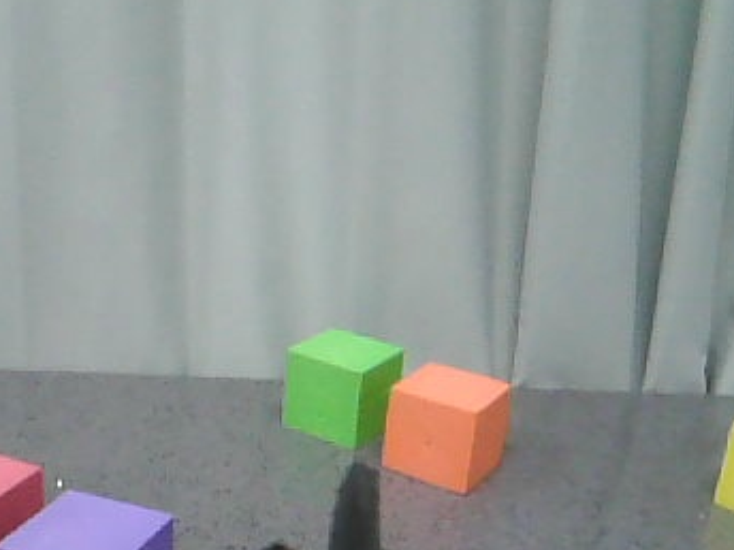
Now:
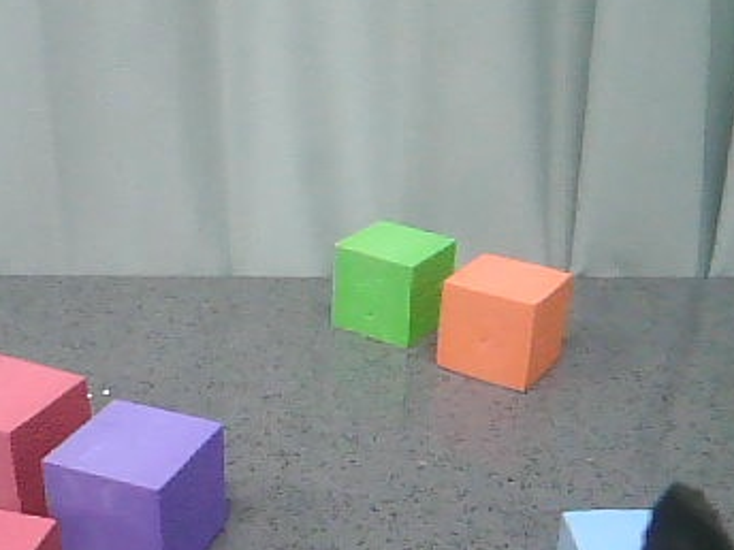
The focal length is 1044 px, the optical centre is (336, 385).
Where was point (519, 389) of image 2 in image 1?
[460, 491]
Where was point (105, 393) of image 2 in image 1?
[59, 484]
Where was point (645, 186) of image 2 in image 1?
[582, 305]
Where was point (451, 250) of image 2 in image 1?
[399, 359]
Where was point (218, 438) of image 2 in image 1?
[168, 529]
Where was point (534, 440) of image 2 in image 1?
[473, 541]
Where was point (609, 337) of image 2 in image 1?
[547, 446]
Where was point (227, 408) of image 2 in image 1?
[178, 501]
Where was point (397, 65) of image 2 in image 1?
[353, 184]
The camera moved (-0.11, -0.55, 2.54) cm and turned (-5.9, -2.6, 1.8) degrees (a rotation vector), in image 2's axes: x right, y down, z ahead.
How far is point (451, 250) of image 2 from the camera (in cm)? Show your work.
In image 1: (399, 359)
Lens distortion: small
With the camera's turn undone = (399, 359) rotated by (5.9, 2.6, -1.8) degrees = (445, 248)
Parallax in x = 445 - 451 = -6 px, too small to triangulate
Depth: about 70.2 cm
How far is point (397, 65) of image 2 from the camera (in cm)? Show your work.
In image 1: (353, 184)
Lens distortion: small
With the camera's turn undone = (353, 184) rotated by (5.9, 2.6, -1.8) degrees = (393, 68)
Parallax in x = 393 - 397 = -4 px, too small to triangulate
Depth: about 73.4 cm
